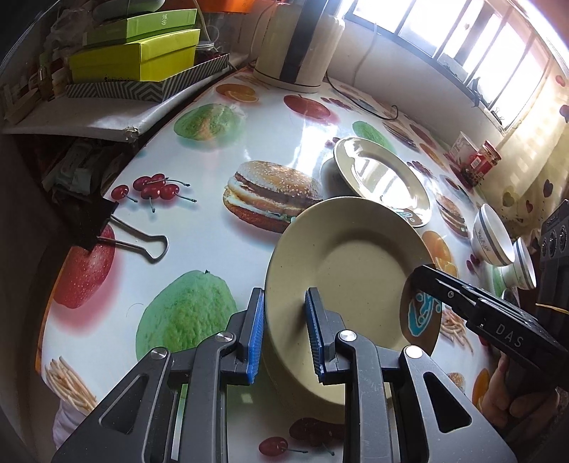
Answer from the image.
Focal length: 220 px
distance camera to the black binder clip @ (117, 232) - 141 mm
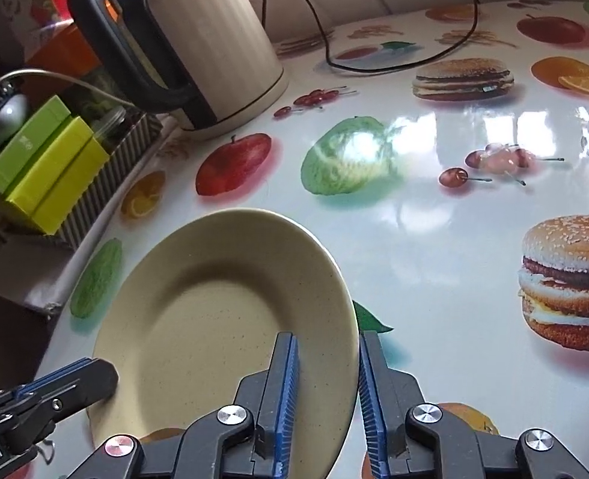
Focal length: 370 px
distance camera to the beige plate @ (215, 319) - 159 mm
